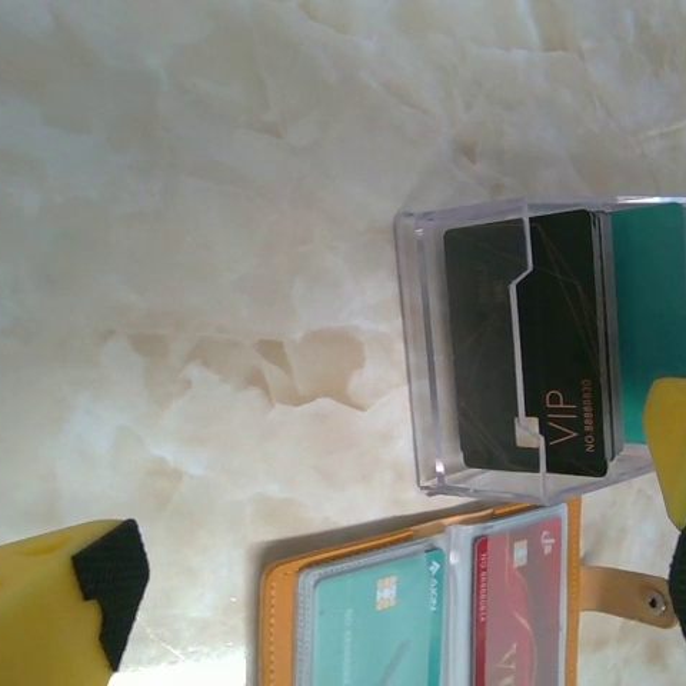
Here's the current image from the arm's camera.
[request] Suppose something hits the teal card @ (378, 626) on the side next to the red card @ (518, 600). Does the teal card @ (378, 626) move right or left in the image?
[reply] Left.
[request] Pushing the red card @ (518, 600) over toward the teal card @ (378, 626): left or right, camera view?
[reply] Left.
